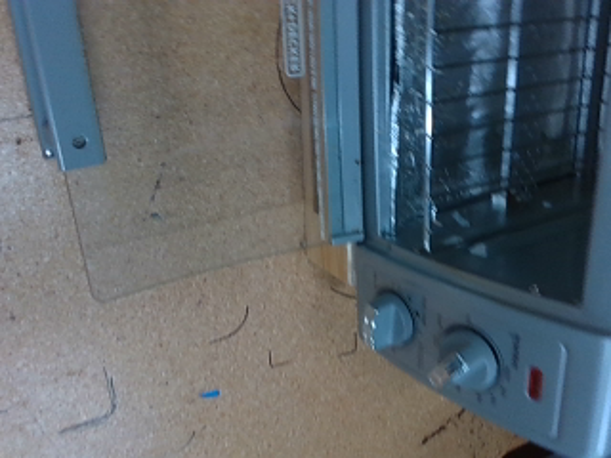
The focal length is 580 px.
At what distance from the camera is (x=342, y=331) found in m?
0.509

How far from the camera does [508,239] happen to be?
14.28 inches

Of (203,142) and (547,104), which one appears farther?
(547,104)

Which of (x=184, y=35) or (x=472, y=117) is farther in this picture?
(x=472, y=117)

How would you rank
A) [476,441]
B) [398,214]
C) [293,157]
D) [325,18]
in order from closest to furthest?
[325,18]
[398,214]
[293,157]
[476,441]

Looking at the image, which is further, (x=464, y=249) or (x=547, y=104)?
(x=547, y=104)

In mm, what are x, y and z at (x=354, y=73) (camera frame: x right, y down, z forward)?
(24, -93, 355)

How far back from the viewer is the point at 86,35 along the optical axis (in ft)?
1.126

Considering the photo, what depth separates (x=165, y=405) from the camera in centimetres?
44.5

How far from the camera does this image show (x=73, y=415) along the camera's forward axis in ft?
1.349

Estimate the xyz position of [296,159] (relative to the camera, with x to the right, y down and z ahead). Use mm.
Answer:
(-13, -50, 436)

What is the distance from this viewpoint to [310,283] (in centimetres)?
47.7

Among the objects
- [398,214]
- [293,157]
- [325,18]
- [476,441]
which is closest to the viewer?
[325,18]

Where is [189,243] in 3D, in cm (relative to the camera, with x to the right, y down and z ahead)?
(-8.8, 1.2, 41.4)

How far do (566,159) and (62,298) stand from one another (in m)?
0.383

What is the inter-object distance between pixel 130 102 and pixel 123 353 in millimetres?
176

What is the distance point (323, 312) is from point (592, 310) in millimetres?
252

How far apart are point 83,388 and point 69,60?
234 millimetres

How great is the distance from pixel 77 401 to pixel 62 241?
0.389ft

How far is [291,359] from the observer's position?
49.0cm

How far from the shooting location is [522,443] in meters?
0.691

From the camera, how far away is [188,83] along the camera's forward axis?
0.380 metres

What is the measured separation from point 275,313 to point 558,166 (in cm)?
25.1
